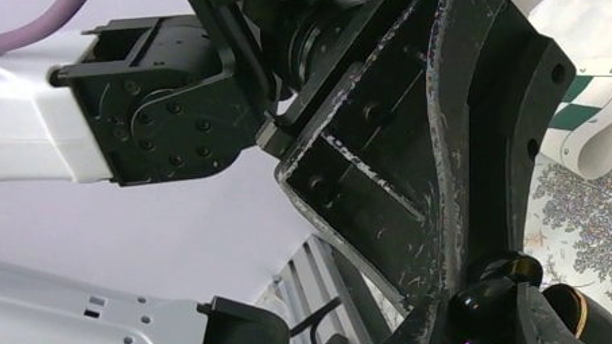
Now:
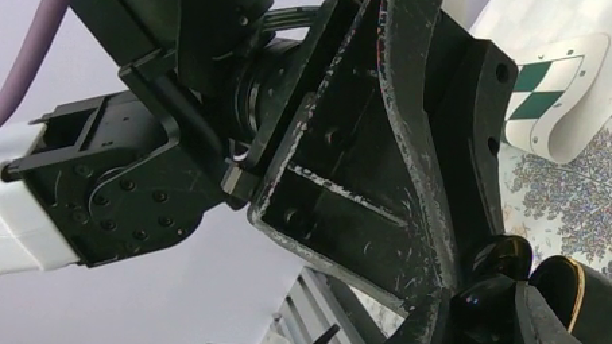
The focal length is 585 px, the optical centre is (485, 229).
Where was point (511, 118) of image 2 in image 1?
[550, 124]
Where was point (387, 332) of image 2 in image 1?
[386, 318]
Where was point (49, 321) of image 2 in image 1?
[55, 246]
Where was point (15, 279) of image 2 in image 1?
[29, 200]
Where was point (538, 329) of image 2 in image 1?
on the gripper
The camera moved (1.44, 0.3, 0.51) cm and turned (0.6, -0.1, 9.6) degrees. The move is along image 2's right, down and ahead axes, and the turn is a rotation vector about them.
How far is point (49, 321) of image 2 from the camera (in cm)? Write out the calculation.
In image 1: (55, 246)
Lens distortion: too large to triangulate
Depth ≈ 61.5 cm
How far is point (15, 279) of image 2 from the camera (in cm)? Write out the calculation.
In image 1: (29, 200)
Lens distortion: too large to triangulate
Depth ≈ 58.8 cm
